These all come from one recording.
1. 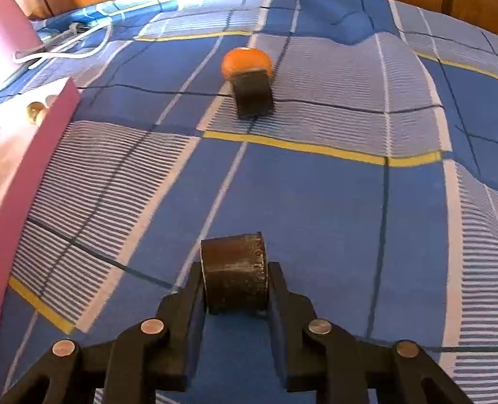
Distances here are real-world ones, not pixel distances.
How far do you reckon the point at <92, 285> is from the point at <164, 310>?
8.2 cm
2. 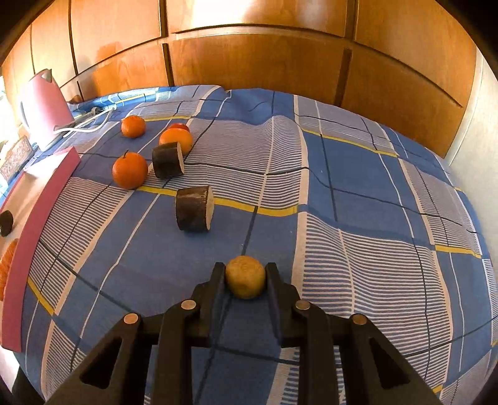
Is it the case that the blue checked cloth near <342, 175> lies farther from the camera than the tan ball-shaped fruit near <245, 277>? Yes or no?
yes
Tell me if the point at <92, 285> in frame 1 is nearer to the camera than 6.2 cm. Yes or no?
no
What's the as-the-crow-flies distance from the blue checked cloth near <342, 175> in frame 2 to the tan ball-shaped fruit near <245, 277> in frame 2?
15.9 cm
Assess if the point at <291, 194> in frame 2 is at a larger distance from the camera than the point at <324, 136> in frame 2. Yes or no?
no
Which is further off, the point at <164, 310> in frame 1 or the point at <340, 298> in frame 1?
the point at <340, 298> in frame 1
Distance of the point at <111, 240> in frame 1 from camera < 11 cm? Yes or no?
no
